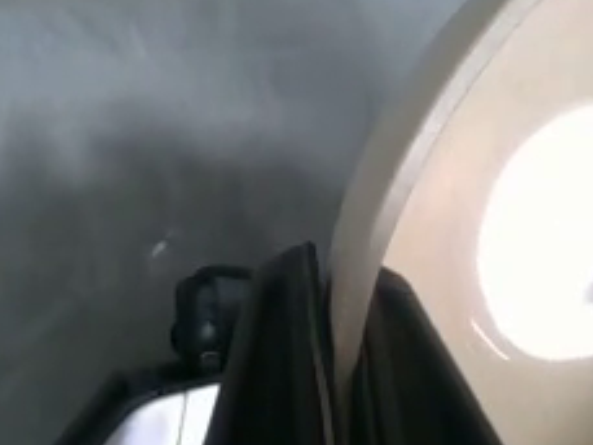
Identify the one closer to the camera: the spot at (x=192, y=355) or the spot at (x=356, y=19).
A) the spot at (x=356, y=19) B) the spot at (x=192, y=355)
B)

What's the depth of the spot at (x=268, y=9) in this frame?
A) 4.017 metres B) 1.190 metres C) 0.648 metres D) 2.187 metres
C)

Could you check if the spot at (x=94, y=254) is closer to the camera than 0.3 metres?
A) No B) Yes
A)

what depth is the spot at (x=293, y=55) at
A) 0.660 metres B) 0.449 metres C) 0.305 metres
A)

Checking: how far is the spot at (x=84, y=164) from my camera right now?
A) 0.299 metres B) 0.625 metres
B)

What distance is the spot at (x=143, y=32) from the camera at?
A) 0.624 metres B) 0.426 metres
A)

